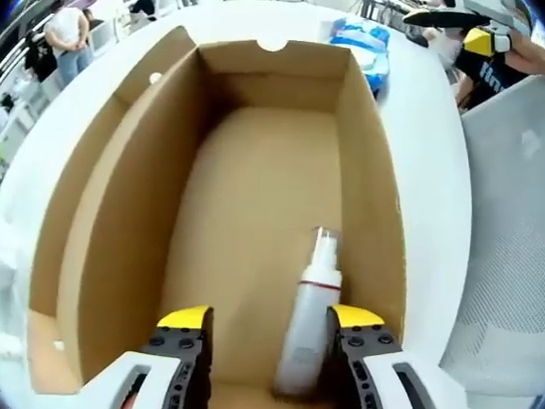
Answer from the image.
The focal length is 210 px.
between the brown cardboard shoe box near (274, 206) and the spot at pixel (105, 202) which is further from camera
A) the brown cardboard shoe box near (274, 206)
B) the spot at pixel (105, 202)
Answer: A
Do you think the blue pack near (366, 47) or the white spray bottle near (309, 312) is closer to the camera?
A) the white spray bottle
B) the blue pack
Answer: A
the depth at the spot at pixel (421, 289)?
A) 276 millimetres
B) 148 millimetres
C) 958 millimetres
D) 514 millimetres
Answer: B
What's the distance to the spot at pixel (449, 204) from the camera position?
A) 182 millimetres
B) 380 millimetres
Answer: A
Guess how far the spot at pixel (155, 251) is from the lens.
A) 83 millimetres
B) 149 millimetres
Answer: B
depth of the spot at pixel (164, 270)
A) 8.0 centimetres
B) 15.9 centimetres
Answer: B
